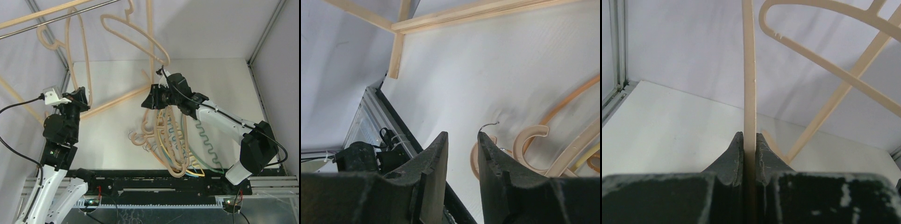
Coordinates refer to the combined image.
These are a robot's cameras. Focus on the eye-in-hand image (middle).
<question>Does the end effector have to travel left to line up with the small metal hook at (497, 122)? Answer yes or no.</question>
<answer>No.</answer>
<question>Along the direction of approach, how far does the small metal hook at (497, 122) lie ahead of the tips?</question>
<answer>5.3 inches.</answer>
